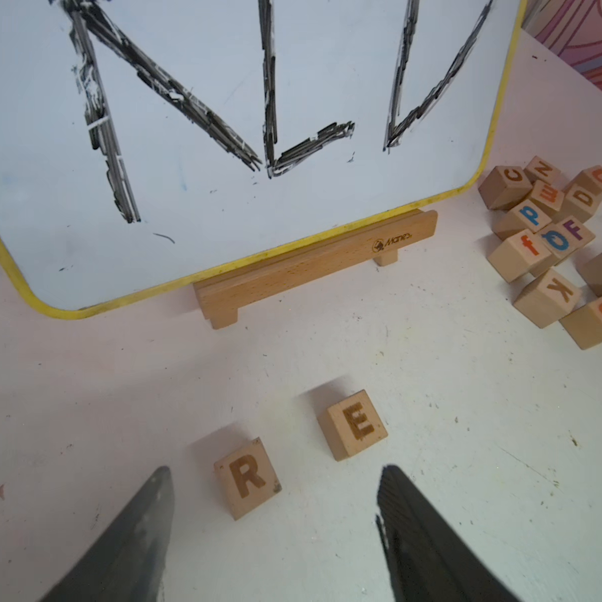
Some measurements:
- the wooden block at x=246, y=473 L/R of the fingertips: left
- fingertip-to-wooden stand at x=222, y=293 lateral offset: 33 mm to the left
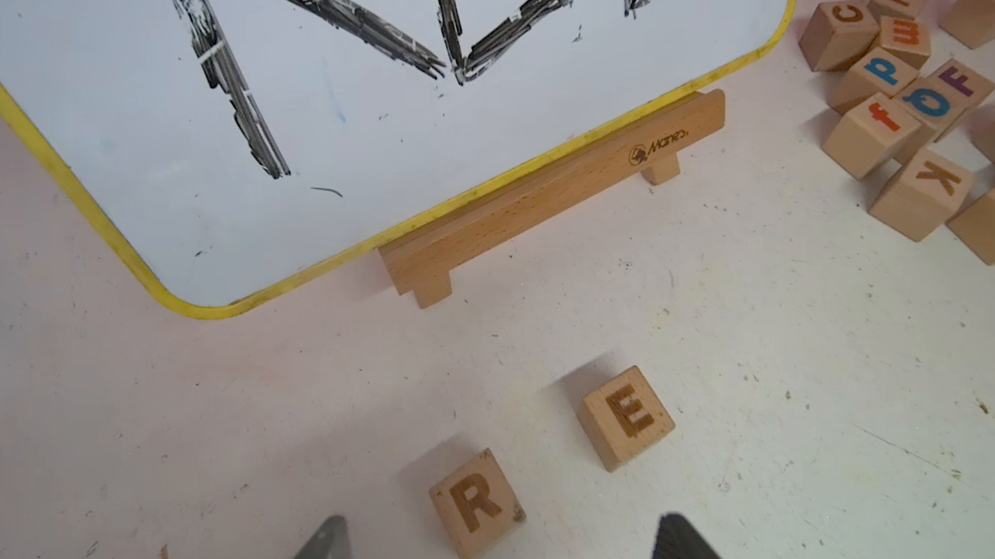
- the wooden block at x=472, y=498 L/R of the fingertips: left
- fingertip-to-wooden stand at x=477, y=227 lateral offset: 11 mm to the left
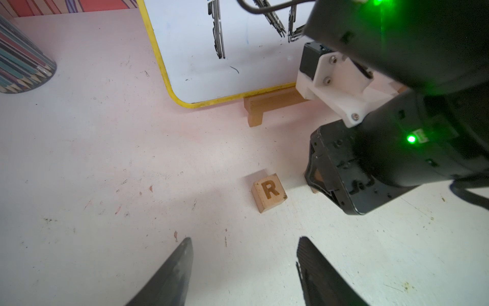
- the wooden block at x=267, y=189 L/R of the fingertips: right
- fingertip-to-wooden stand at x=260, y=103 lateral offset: 19 mm to the right
